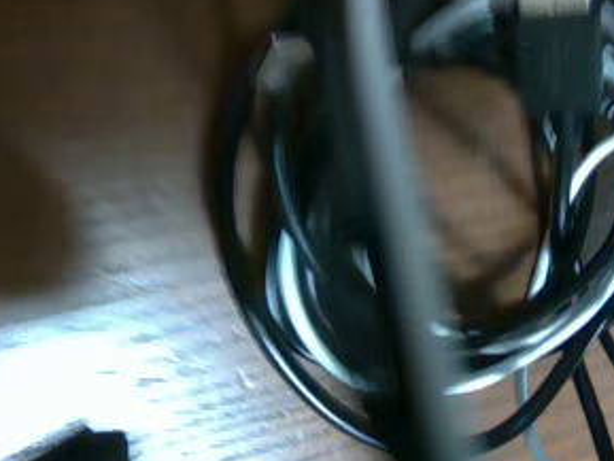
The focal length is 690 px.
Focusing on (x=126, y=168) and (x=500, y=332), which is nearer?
(x=126, y=168)

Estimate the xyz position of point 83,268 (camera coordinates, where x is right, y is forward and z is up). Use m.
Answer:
(-0.037, 0.124, -0.006)

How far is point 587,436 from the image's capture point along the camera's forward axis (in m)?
0.18

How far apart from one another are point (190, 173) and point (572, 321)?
0.08 metres

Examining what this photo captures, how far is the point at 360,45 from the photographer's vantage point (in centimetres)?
11.3

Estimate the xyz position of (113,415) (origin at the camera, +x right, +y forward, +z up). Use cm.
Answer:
(-3.5, 13.3, -3.4)

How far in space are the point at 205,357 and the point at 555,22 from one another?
3.49 inches

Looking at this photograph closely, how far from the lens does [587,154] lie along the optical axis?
0.13 m

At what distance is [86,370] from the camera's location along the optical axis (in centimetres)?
12.9

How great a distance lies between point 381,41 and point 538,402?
9.0cm

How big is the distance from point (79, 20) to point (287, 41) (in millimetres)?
33

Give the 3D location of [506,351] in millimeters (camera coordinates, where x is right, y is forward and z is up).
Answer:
(42, 141, -26)

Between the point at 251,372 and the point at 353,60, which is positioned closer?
the point at 353,60

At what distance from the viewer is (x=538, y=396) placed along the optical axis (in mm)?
152

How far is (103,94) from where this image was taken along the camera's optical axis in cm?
11.7

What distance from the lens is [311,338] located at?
0.435 ft

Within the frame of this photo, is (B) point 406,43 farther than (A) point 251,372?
No

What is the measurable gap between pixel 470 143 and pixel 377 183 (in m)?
0.04

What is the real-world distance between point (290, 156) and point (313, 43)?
0.02 m

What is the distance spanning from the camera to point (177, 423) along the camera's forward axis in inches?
5.46

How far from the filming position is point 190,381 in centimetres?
13.7
